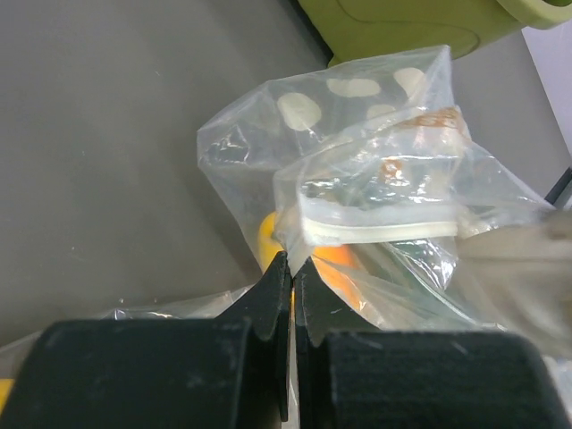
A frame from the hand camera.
From the camera's viewpoint, the closer of the point at (125, 247) and the point at (386, 120) is the point at (386, 120).
The distance between the lens and the point at (60, 373) is 3.1 centimetres.
The estimated depth of the point at (82, 147) from the camera is 22.6 centimetres.
Looking through the camera, the point at (105, 196) is about 22.9 centimetres away.
The image puts the point at (190, 63) at a depth of 26.7 centimetres.
By my estimate, the point at (505, 43) is 50.5 centimetres from the camera.
Measured in 3D, the distance from the point at (60, 373) to the point at (505, 43) is 63.8 centimetres.
